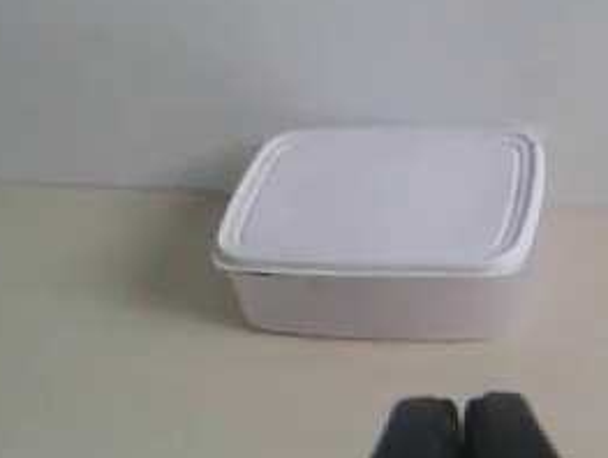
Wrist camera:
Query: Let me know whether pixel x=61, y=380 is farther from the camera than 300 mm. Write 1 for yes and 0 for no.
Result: 1
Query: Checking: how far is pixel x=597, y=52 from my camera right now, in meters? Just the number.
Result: 0.633
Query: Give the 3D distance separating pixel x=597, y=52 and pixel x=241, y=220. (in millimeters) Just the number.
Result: 229
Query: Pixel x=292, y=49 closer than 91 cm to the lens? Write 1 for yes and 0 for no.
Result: 1
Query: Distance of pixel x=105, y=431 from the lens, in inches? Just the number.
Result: 25.8
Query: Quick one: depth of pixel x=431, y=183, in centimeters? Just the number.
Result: 66.8
